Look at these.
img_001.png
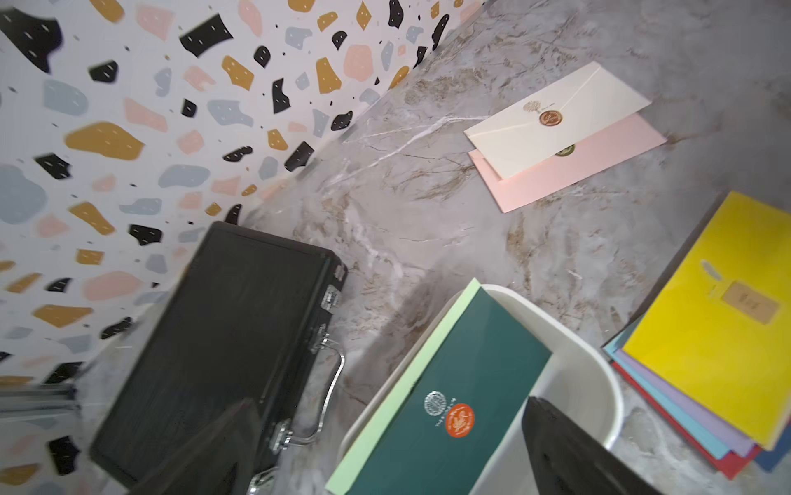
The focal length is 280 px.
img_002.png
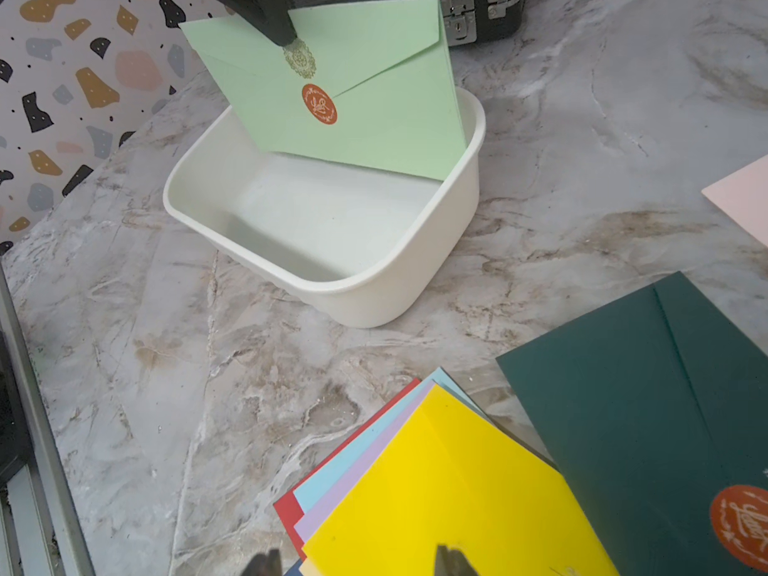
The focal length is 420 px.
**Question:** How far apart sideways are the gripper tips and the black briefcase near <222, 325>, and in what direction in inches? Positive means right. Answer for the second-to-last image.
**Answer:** -7.8

